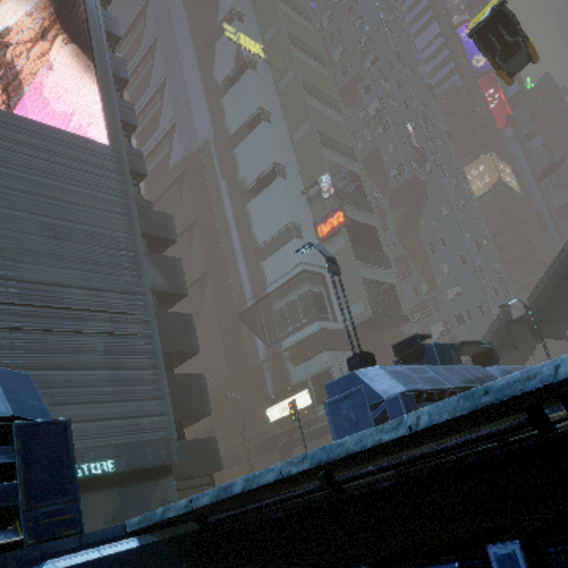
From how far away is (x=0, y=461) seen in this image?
5034 mm

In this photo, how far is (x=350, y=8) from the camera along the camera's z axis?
70.9 metres

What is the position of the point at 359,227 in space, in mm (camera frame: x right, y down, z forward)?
(7041, -4963, 45727)

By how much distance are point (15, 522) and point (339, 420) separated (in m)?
6.78

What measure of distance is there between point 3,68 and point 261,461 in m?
35.2

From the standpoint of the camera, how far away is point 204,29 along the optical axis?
56.7 meters

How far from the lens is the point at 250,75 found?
5007 cm

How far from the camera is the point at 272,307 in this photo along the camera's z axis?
4496cm

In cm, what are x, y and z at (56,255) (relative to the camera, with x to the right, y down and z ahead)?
(-747, -82, 1881)

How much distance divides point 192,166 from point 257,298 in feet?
58.4

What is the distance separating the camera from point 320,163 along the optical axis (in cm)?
4620

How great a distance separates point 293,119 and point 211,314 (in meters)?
19.9

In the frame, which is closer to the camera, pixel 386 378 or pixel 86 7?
pixel 386 378

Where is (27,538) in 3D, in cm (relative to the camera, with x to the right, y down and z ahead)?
(-229, 234, 482)

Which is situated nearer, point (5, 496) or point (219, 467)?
point (5, 496)

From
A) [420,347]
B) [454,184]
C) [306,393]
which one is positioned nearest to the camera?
[420,347]

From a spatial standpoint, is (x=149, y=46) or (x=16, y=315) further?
(x=149, y=46)

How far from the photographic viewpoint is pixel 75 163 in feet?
69.6

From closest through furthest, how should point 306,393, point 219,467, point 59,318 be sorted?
point 59,318, point 219,467, point 306,393

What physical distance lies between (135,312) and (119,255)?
2.33 meters

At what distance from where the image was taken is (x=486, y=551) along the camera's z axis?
3.04 meters

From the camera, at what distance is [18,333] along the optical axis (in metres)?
16.7

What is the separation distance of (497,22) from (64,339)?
18.7 metres
